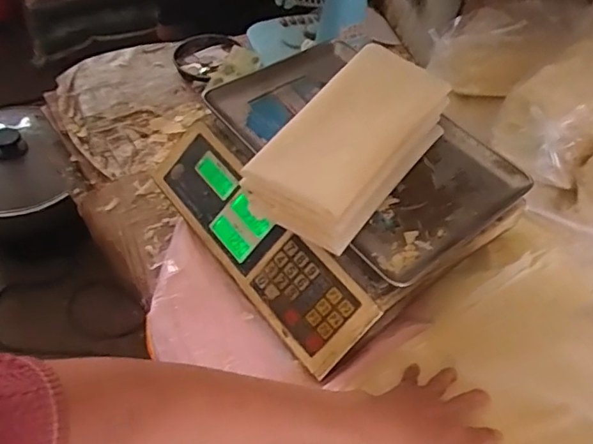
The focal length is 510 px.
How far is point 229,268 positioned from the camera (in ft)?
1.887

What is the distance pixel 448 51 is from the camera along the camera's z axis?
82.8 cm

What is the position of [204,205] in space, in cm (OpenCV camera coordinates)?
(-11.0, -2.0, 60.9)

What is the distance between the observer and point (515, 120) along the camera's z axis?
2.239ft

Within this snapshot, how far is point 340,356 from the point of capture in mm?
504

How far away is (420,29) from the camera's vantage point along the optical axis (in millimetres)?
1018

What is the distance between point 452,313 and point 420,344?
0.054 meters

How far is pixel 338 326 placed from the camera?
0.508 metres

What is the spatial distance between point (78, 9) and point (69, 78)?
84.5cm

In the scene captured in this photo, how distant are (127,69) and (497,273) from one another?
729 mm

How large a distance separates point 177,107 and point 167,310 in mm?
442

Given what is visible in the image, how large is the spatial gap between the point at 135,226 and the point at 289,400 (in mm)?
407

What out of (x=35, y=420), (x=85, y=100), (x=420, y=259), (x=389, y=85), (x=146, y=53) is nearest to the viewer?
(x=35, y=420)

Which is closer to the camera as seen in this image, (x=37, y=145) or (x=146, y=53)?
(x=146, y=53)

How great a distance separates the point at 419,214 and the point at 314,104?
0.539ft

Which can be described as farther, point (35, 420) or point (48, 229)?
point (48, 229)

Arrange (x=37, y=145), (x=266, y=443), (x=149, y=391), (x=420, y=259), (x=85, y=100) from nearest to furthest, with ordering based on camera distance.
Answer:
(x=149, y=391) < (x=266, y=443) < (x=420, y=259) < (x=85, y=100) < (x=37, y=145)

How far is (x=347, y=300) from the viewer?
50.9 centimetres

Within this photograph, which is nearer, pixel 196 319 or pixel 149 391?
pixel 149 391

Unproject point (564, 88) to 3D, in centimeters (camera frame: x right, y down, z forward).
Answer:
(34.2, -17.1, 64.8)

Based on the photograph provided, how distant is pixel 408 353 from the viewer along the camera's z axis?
0.538 metres

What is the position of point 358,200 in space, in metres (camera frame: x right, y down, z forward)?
(0.058, -0.020, 0.477)

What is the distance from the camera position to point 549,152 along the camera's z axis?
2.164 feet
